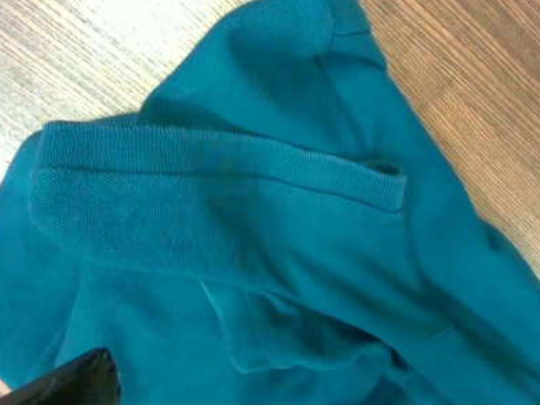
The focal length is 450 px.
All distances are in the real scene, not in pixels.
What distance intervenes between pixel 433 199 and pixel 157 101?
0.153 metres

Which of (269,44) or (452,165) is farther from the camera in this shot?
(452,165)

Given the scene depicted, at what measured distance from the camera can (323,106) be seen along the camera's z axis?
231 millimetres

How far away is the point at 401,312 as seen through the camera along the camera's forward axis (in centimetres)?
25.0

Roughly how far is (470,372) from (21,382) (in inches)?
10.34

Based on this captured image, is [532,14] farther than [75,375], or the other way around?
[532,14]

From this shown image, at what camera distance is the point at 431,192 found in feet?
0.791

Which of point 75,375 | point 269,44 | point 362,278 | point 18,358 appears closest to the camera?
point 75,375

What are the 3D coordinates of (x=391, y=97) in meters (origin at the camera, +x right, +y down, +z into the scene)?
(0.065, -0.056, 0.232)

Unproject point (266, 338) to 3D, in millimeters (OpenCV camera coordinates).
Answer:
(-1, 76, 251)

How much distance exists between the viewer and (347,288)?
24.5 centimetres

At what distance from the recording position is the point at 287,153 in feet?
0.742

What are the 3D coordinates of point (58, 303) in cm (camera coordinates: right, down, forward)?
(-11.4, 5.6, 26.2)

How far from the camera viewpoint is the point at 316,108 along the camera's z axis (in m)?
0.230

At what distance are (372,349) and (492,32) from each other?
19.1 cm

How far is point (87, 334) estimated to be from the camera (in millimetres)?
259

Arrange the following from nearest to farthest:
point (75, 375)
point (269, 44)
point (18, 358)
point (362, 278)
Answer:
point (75, 375) < point (269, 44) < point (362, 278) < point (18, 358)

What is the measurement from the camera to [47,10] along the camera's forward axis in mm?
231

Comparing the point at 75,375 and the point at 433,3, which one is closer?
the point at 75,375

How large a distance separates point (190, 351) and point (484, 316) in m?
0.174

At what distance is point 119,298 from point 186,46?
0.452 feet

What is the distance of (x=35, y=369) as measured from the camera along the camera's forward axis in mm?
269

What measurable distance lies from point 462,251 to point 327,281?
0.267ft
